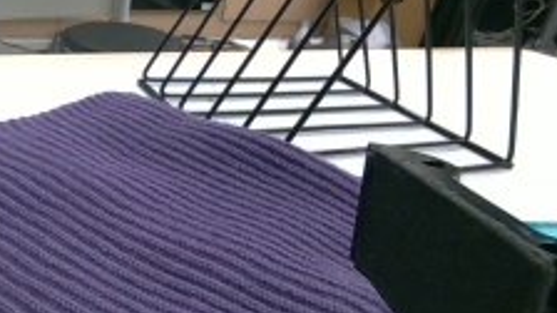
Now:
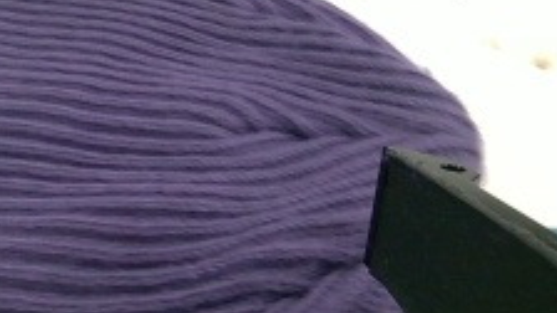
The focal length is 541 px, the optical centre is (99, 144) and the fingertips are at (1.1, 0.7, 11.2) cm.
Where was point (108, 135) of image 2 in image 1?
[274, 294]
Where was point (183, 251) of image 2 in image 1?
out of view
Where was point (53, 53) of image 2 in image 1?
[239, 224]
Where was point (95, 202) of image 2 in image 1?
out of view
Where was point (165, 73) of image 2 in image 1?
[329, 267]
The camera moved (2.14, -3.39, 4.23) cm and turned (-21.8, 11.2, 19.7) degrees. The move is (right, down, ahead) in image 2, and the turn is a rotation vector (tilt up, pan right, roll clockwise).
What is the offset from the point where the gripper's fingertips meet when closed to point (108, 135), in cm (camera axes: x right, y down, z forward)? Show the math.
In image 1: (274, 294)
Lens distortion: small
Without the rotation = (274, 294) rotated by (21.8, -11.2, -19.7) degrees = (165, 40)
Disparity in y = 40 - 135 = -95 px
Pixels from centre = 40 - 144 = -104 px
Depth = (focal length * move down - pixels from centre * move ahead) / disparity = (541 * (-3.39) - (-104) * 4.23) / (-95) = (-1833.99 - (-439.92)) / (-95) = -1394.07 / (-95) = 14.7 cm
Right of the camera = (x - centre x) * depth / focal length = (108 - 99) * 14.7 / 541 = 0.2 cm
Down from the camera = (y - centre y) * depth / focal length = (135 - 144) * 14.7 / 541 = -0.2 cm
Offset = (right, down, depth) - fingertips = (0.2, -0.2, 14.7) - (1.1, 0.7, 11.2) = (-0.9, -0.9, 3.5) cm
Between the fingers? no
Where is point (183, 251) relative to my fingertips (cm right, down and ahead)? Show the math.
In image 1: out of view, so can't triangulate
Depth by eye ≈ 12.3 cm
Right of the camera = (x - centre x) * depth / focal length = (183 - 99) * 12.3 / 541 = 1.9 cm
Down from the camera = (y - centre y) * depth / focal length = (251 - 144) * 12.3 / 541 = 2.4 cm
Offset = (right, down, depth) - fingertips = (1.9, 2.4, 12.3) - (1.1, 0.7, 11.2) = (0.8, 1.7, 1.1) cm
Between the fingers? no
